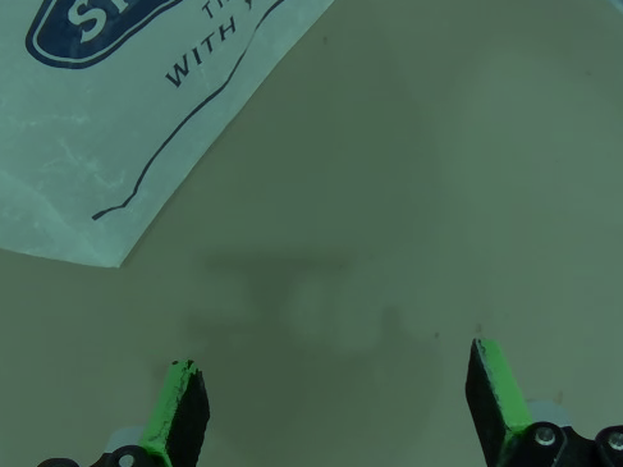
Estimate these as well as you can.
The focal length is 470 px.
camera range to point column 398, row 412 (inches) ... 10
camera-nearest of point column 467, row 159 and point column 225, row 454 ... point column 225, row 454
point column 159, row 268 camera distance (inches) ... 10
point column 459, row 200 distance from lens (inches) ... 11
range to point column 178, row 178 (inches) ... 10
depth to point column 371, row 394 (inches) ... 10
